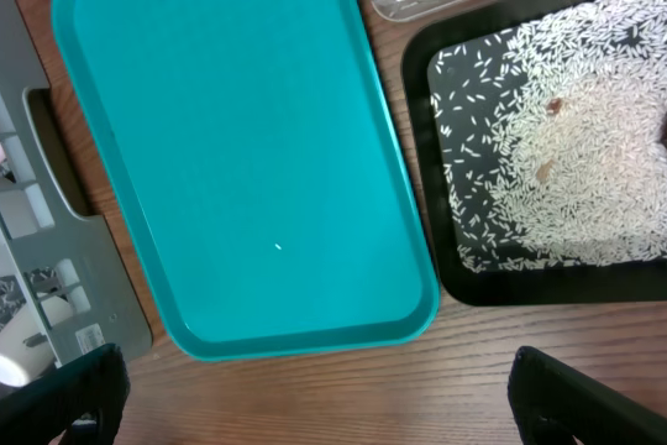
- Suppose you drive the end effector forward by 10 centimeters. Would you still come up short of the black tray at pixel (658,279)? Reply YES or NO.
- YES
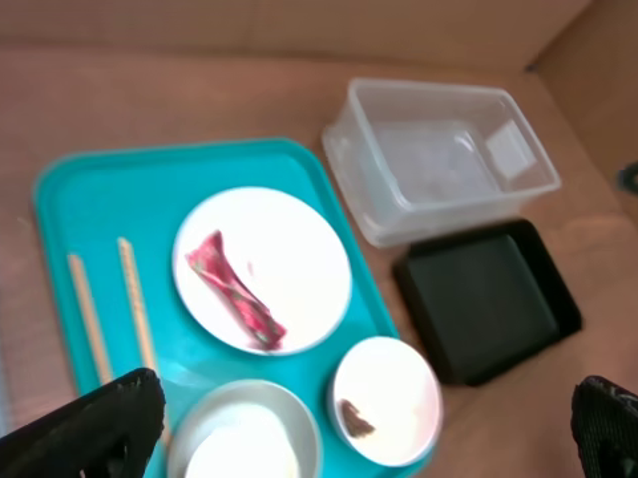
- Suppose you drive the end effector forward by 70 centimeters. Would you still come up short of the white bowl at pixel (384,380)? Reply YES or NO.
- NO
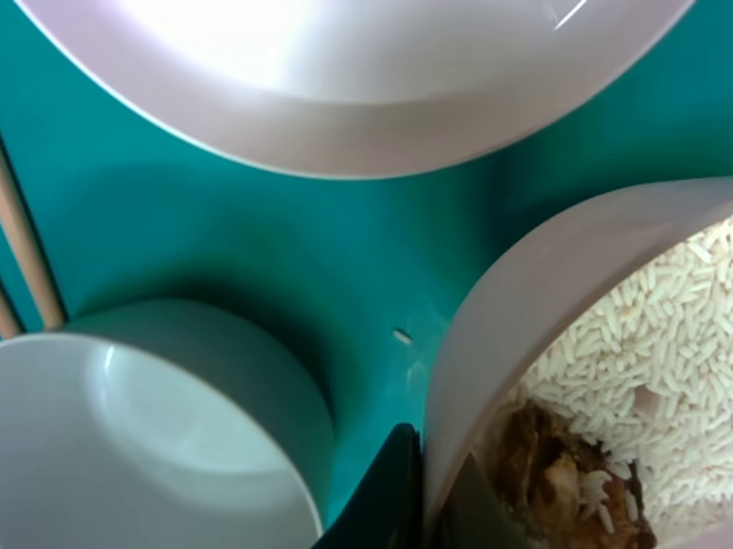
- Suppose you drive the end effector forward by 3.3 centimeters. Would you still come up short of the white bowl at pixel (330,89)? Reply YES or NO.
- YES
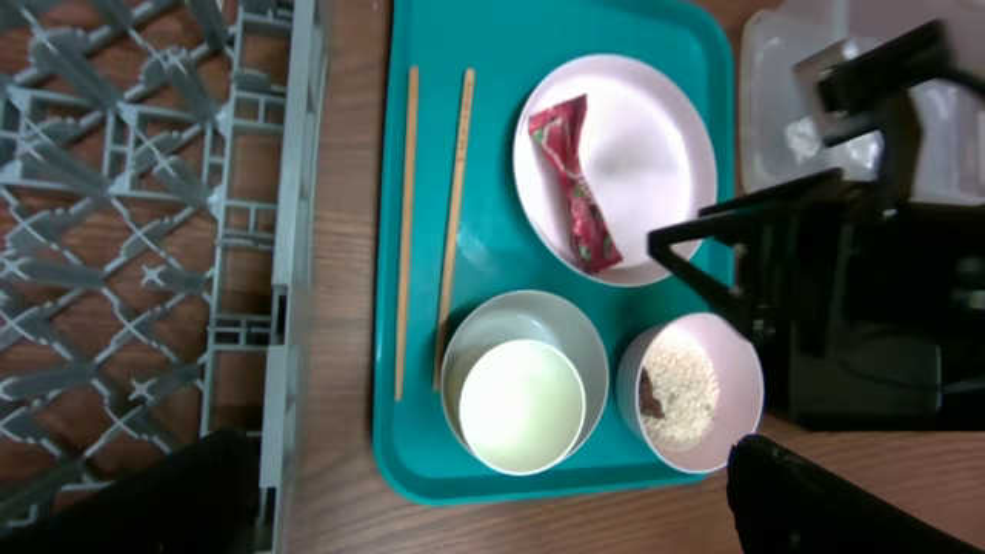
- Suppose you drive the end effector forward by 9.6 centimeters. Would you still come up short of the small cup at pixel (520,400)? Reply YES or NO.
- YES
